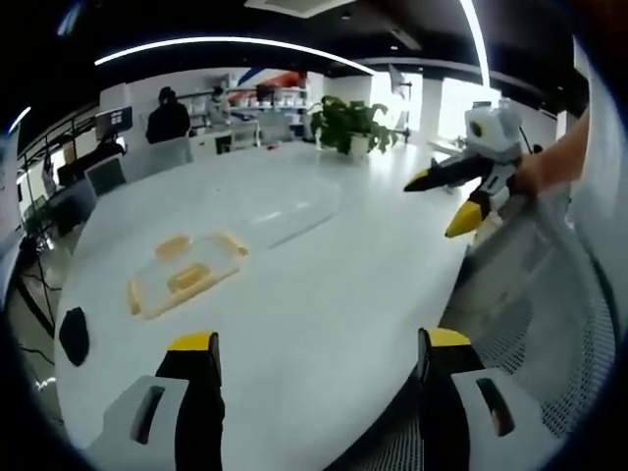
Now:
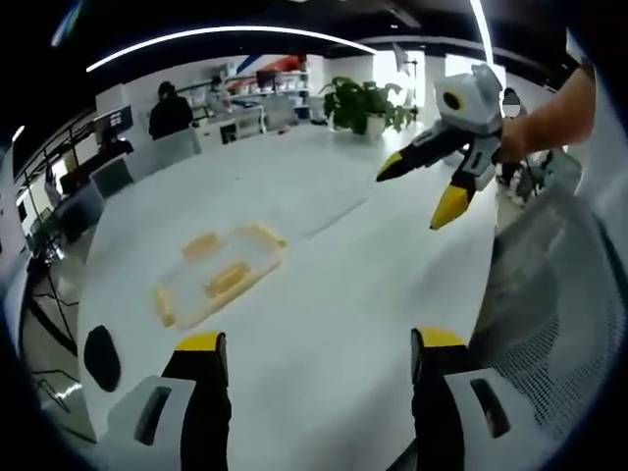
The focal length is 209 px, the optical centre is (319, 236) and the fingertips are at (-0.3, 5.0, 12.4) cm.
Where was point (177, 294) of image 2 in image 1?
[145, 287]
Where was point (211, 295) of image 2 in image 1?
[172, 291]
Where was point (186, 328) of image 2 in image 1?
[150, 317]
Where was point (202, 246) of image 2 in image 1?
[172, 247]
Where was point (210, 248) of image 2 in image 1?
[179, 250]
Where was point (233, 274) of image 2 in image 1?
[191, 274]
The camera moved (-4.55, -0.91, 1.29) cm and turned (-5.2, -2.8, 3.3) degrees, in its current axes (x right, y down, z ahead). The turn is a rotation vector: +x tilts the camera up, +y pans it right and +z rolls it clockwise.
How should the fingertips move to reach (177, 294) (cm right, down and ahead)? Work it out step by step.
In image 1: (145, 287)
Lens distortion: too large to triangulate
Estimated depth ≈ 22.4 cm
Right of the camera ≈ -19.0 cm
Down from the camera ≈ 7.7 cm
Offset = (right, down, depth) - fingertips = (-19.0, 7.7, 22.4) - (-0.3, 5.0, 12.4) = (-18.7, 2.7, 10.0) cm
Would closing now pinch that exact spot? no
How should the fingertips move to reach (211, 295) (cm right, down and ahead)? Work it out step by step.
In image 1: (172, 291)
Lens distortion: too large to triangulate
Estimated depth ≈ 20.1 cm
Right of the camera ≈ -11.9 cm
Down from the camera ≈ 6.5 cm
Offset = (right, down, depth) - fingertips = (-11.9, 6.5, 20.1) - (-0.3, 5.0, 12.4) = (-11.6, 1.5, 7.7) cm
Would closing now pinch that exact spot? no
